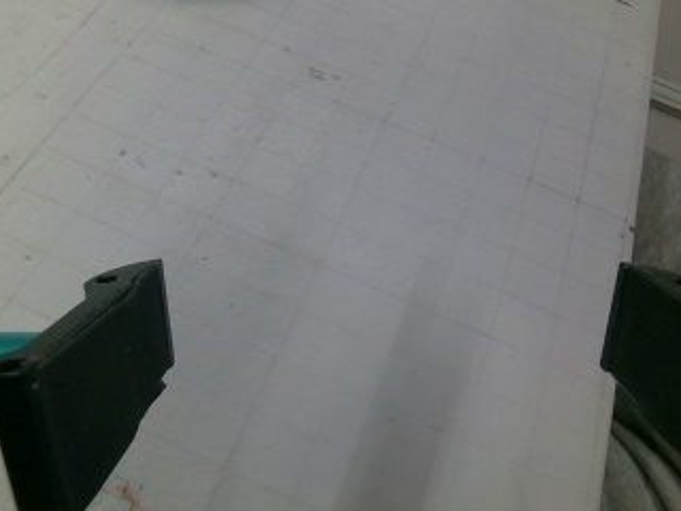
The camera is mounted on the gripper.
Q: The surface at (x=167, y=143) or the surface at (x=662, y=452), which one's closer? Reply in plain English.
A: Between the surface at (x=167, y=143) and the surface at (x=662, y=452), the nearer to the camera turns out to be the surface at (x=167, y=143).
Q: So how far away from us is the surface at (x=394, y=284) in this picture in millimetres? A rough figure will do. Reply in plain English.
A: The distance between the lens and the surface at (x=394, y=284) is 182 mm.
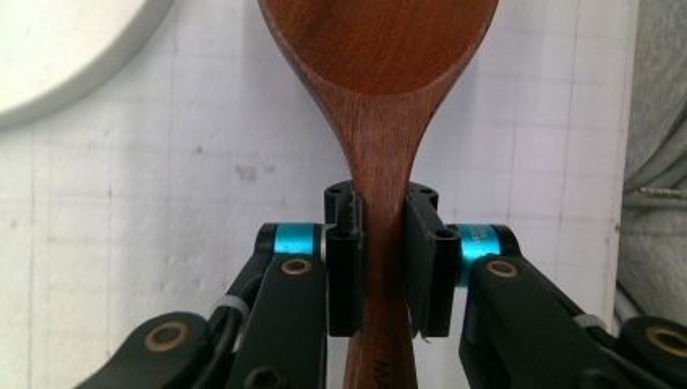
Q: The surface at (x=451, y=38) or the surface at (x=546, y=268), which one's closer? Reply in plain English.
A: Between the surface at (x=451, y=38) and the surface at (x=546, y=268), the nearer to the camera turns out to be the surface at (x=451, y=38).
Q: So how far away from us is the surface at (x=666, y=23) in this picture in millimetres? A rough figure will do. Reply in plain English.
A: The distance between the lens and the surface at (x=666, y=23) is 227 mm.
